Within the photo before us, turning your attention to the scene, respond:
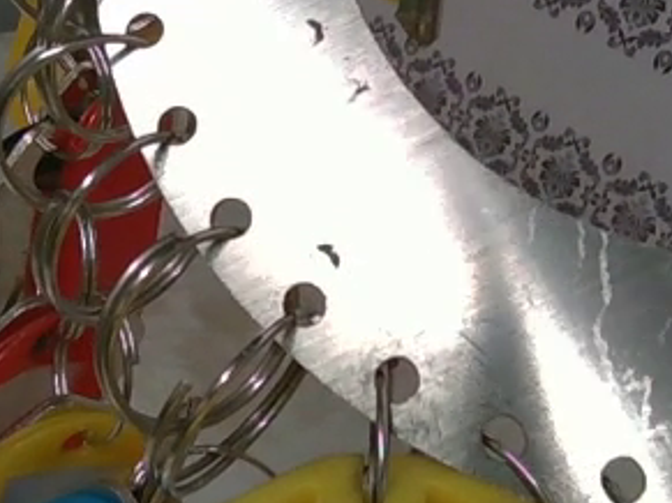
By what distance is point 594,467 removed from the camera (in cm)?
10.0

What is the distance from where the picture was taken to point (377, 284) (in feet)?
0.33

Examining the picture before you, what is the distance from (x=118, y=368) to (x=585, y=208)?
55.9 cm

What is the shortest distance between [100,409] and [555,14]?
557 mm

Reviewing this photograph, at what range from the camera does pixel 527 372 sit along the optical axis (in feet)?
0.33

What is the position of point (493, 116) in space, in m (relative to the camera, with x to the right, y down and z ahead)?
(0.114, -0.098, 0.649)

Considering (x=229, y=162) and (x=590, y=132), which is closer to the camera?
(x=229, y=162)

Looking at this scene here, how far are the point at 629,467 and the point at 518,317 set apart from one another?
0.02 meters

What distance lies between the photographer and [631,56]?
22.58 inches

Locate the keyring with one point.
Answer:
[382,444]

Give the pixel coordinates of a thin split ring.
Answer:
(382,395)

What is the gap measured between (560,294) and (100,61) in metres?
0.06

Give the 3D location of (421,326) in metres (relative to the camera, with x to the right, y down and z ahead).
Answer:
(0.010, 0.008, 0.101)

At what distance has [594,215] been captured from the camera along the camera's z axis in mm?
617

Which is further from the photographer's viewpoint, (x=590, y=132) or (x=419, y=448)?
(x=590, y=132)

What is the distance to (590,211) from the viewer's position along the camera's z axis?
61.9cm

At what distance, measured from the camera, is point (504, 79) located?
0.64 m

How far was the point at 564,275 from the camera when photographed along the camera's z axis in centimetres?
10.1

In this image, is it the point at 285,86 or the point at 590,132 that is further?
the point at 590,132
